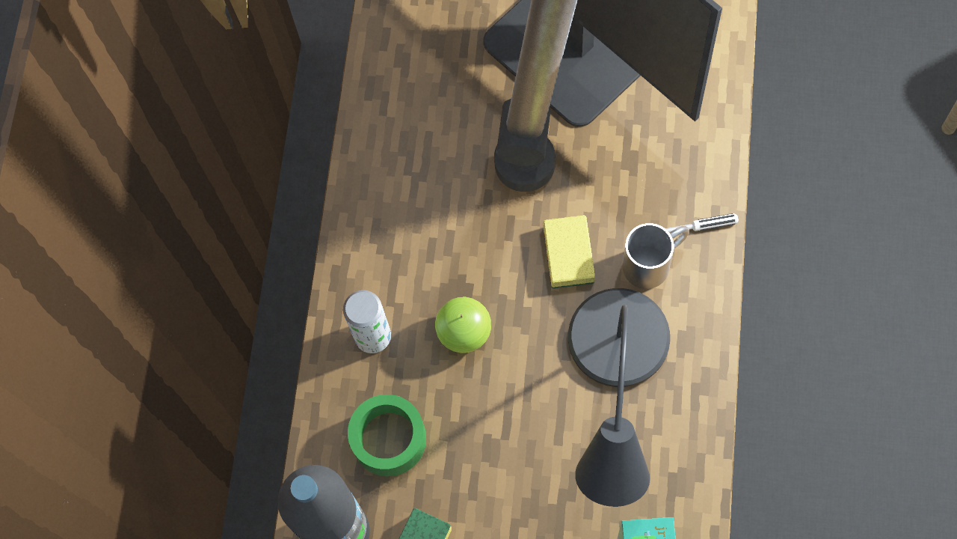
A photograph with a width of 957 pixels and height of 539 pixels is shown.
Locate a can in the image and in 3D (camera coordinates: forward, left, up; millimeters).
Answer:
[367,321], at (2041, 150, -70)

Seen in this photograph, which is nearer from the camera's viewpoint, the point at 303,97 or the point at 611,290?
the point at 611,290

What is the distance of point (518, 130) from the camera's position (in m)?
2.082

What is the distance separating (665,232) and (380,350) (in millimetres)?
438

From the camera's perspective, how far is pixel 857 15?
3.269 m

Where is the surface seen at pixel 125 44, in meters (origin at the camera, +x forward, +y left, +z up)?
(2.128, 0.497, 0.317)

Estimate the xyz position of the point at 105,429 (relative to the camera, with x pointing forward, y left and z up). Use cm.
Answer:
(218.1, 53.9, -23.0)

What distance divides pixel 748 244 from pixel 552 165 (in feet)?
3.283

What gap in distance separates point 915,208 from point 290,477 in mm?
1733

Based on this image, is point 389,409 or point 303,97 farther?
point 303,97

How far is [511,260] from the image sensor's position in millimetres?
2203

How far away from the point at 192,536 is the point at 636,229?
1.101 meters

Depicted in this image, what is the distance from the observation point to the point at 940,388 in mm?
2986

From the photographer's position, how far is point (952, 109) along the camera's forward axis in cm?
308.8

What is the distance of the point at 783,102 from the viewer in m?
3.208

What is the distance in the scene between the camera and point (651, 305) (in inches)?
84.70

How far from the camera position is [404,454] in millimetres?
2065

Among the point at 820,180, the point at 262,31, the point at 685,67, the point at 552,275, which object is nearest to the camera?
the point at 685,67

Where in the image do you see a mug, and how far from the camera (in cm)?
(650,254), 219.2 cm
